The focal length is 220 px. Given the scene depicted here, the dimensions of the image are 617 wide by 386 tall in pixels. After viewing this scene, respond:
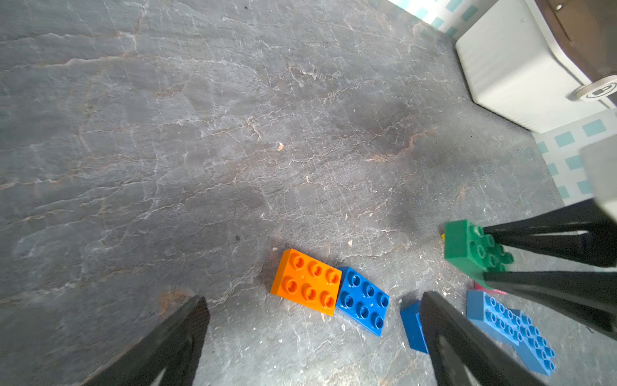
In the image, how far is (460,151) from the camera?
0.368 meters

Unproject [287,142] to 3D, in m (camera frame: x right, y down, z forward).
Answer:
(-0.023, -0.043, 0.216)

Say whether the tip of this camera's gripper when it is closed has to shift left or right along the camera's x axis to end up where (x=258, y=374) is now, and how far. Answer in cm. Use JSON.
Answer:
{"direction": "left", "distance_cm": 3.6}

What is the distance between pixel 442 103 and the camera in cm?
39.1

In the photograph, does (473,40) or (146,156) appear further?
(473,40)

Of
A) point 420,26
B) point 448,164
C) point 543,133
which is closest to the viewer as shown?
point 448,164

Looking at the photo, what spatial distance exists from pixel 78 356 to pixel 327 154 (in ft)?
0.720

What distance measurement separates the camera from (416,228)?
261 mm

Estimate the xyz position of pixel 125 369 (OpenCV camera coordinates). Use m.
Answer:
(-0.053, 0.049, 0.062)

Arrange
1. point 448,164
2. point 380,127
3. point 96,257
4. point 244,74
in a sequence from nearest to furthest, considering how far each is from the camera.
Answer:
point 96,257 < point 244,74 < point 380,127 < point 448,164

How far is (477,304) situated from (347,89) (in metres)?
0.289

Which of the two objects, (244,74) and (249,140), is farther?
(244,74)

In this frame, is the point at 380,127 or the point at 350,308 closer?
the point at 350,308

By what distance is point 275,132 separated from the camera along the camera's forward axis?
0.213 meters

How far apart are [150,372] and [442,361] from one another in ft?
0.324

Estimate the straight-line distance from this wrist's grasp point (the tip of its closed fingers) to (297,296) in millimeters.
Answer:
65

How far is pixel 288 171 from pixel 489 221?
1.110 feet

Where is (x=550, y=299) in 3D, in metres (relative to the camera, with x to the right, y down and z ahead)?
(0.170, 0.075, 0.153)

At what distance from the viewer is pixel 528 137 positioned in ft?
1.806

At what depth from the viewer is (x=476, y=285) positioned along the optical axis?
274mm

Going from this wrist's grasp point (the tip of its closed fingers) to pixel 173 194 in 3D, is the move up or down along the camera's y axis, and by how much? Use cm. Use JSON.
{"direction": "up", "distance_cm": 4.6}

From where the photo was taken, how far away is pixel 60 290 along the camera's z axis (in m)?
0.119

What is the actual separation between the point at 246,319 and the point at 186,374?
0.071 metres

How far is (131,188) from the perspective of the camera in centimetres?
14.7

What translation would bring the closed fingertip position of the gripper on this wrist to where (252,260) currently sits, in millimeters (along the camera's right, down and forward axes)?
(-46, 2, 72)

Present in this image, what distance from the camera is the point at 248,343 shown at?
0.492 ft

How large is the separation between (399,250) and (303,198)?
0.122 metres
